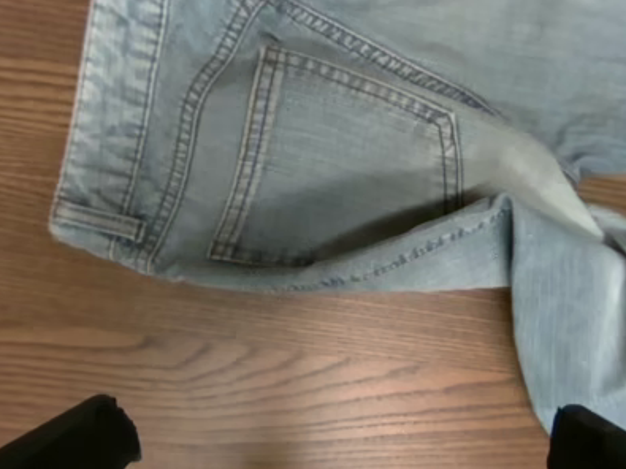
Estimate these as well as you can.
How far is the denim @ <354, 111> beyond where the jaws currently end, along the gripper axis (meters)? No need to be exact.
0.24 m

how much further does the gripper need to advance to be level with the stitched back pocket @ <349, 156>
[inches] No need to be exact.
9 in

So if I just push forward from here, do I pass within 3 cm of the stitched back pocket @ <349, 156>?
yes

